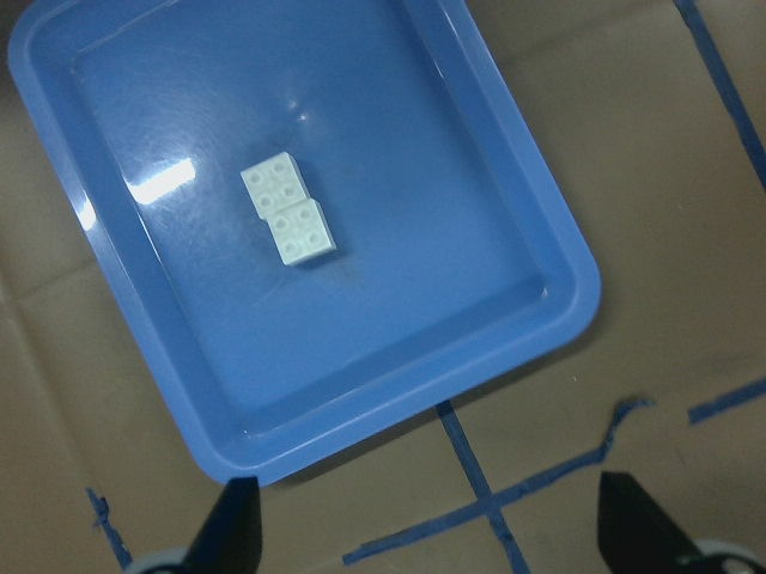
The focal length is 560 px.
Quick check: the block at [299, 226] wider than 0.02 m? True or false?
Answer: true
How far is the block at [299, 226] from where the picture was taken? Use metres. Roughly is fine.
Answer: 0.34
